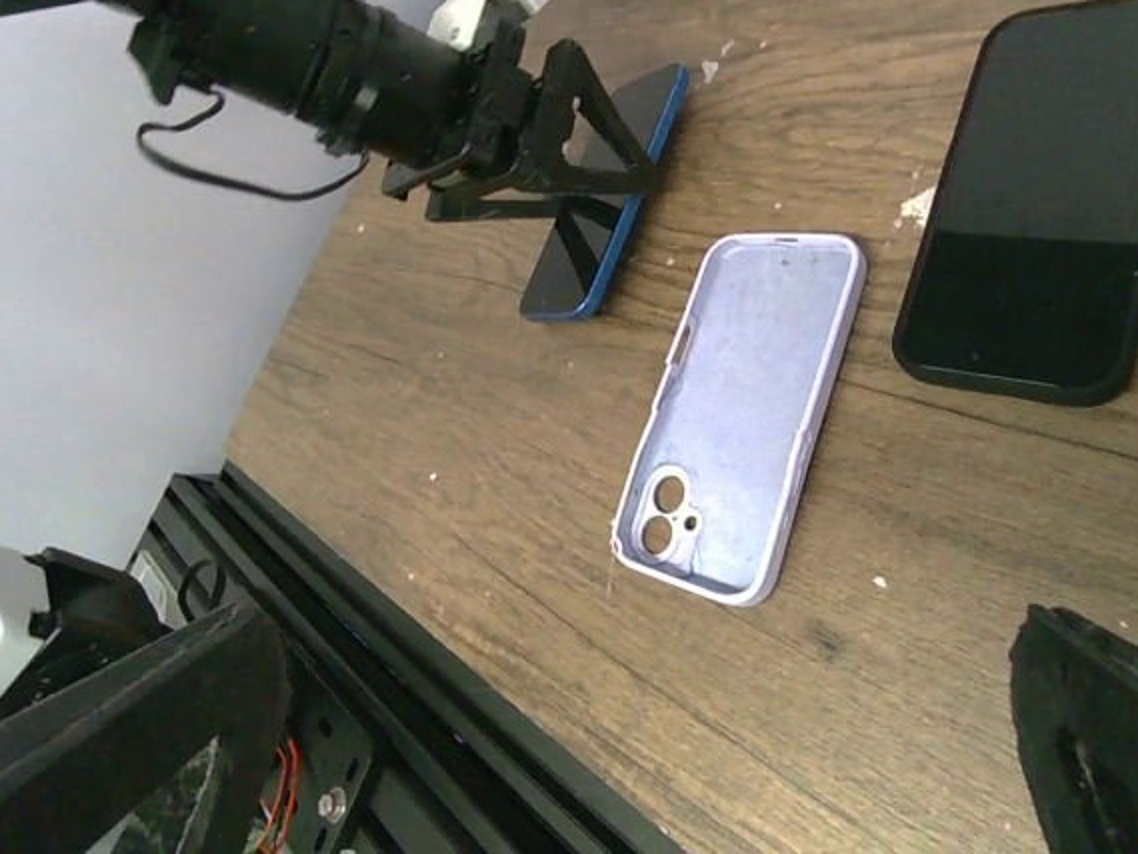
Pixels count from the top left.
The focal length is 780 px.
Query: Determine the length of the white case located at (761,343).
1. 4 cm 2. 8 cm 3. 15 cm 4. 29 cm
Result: 3
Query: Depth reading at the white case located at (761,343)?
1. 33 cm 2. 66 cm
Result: 1
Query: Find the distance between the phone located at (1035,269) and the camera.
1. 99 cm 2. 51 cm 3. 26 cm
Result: 3
